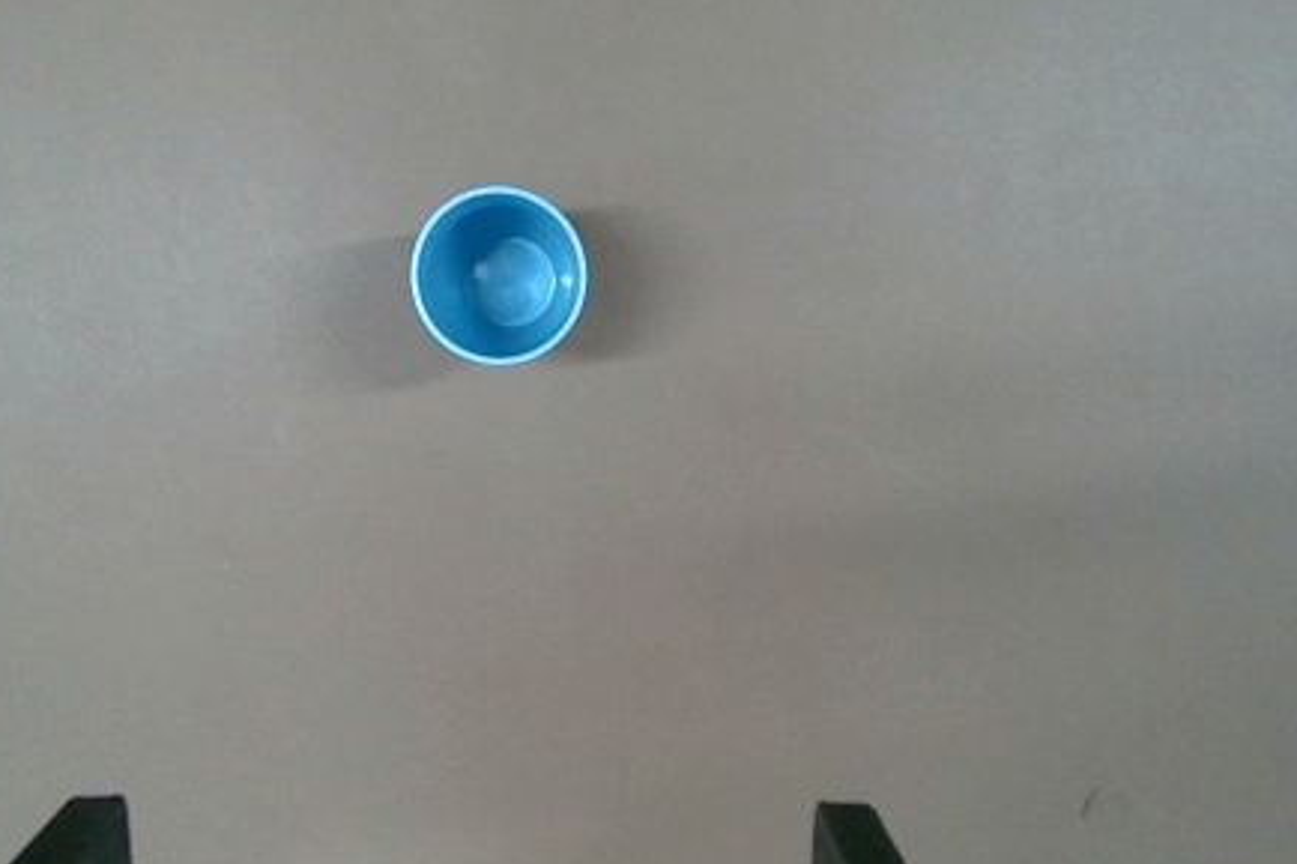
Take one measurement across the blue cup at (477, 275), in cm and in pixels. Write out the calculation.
Physical size ≈ 8.3 cm
Opposite edges: (413, 275), (587, 275)
Size in pixels = 587 - 413 = 174 px
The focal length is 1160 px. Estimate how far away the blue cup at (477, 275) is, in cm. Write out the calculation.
Depth = focal length × physical size / size in pixels = 1160 × 8.3 / 174 = 55.3 cm
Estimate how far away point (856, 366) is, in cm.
61.9
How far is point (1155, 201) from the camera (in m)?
0.61
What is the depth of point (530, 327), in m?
0.57
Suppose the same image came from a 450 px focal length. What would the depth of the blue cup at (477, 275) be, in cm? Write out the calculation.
Depth = focal length × physical size / size in pixels = 450 × 8.3 / 174 = 21.5 cm
